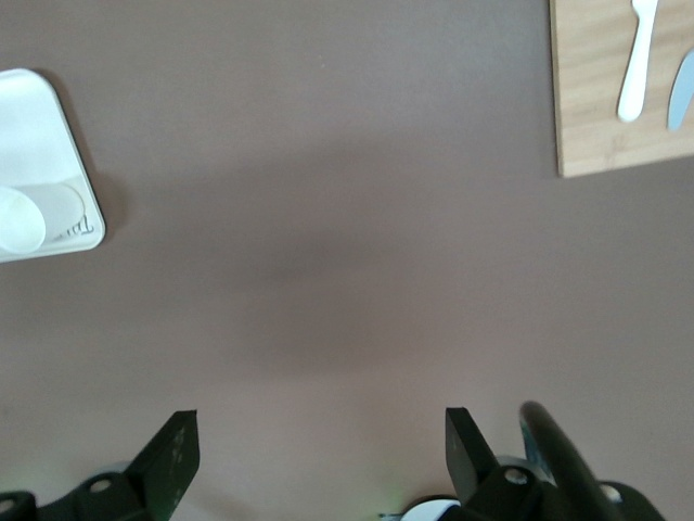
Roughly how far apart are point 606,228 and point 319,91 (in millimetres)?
371

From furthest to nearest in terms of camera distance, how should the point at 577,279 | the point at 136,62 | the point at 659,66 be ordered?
the point at 577,279
the point at 136,62
the point at 659,66

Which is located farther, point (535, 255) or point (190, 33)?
point (535, 255)

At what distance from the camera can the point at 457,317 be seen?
1.807 ft

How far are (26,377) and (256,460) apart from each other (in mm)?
384

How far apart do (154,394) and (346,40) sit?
0.567 meters

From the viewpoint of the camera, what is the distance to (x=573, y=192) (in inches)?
18.97

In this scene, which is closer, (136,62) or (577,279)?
(136,62)

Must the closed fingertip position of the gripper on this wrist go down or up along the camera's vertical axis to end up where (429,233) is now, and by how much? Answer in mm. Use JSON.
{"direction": "up", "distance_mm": 94}

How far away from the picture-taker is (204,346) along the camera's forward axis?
1.981 feet

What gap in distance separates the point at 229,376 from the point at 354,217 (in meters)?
0.306

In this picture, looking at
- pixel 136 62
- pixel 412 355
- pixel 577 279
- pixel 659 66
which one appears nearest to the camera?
pixel 659 66

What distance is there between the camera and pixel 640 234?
491mm

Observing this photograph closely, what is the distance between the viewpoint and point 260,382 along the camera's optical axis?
0.617m

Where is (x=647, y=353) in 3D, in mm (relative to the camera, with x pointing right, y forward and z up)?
(391, 544, -119)

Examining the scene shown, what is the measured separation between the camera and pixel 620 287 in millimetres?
516

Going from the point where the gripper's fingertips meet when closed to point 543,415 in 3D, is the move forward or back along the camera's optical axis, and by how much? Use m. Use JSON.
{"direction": "back", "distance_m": 0.040}

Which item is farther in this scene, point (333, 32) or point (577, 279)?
point (577, 279)

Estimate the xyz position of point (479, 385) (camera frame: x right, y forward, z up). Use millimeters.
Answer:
(182, 585, -173)

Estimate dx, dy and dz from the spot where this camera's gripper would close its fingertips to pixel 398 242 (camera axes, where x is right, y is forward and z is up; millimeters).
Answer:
(72, 358, 84)

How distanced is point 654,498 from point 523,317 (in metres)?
0.379

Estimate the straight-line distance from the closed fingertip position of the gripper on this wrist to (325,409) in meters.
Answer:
0.487

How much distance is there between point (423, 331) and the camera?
1.846 feet

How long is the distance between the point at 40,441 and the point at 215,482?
0.989ft

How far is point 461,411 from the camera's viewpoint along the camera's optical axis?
5.55 inches

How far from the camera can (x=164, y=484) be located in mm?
121

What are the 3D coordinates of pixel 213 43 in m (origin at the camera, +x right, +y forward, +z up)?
(-0.151, 0.461, 0.241)
